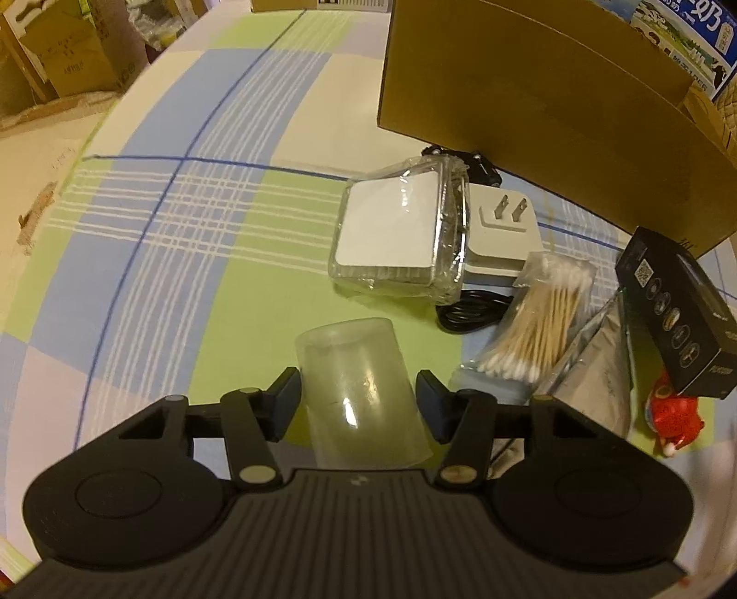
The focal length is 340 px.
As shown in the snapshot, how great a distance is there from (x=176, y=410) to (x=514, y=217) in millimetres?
195

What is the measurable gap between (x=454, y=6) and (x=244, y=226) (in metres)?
0.182

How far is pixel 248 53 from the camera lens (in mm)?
280

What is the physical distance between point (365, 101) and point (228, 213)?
14.9 cm

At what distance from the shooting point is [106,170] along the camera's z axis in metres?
0.217

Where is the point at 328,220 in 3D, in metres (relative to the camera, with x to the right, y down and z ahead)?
(-0.019, -0.045, 0.212)

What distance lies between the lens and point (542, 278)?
0.155m

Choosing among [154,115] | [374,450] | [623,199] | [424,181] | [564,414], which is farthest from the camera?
[154,115]

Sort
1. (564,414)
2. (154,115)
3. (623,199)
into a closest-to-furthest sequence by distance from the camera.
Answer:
(564,414) → (623,199) → (154,115)

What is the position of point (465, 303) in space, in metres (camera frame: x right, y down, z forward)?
(0.058, 0.006, 0.182)

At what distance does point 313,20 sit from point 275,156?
24.5 centimetres

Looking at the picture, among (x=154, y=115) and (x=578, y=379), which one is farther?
(x=154, y=115)

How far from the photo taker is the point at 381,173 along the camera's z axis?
0.186m

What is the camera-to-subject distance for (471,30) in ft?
0.465

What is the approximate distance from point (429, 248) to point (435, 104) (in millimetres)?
115

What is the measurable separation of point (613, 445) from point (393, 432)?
0.283 ft

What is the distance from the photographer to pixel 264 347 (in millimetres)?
178

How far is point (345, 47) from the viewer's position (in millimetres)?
292

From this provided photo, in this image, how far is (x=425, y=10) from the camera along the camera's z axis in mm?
139

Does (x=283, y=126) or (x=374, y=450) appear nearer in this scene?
(x=374, y=450)

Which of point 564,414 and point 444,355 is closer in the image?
point 564,414

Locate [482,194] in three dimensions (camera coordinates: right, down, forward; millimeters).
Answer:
(77, -61, 198)

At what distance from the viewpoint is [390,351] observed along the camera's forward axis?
0.479ft
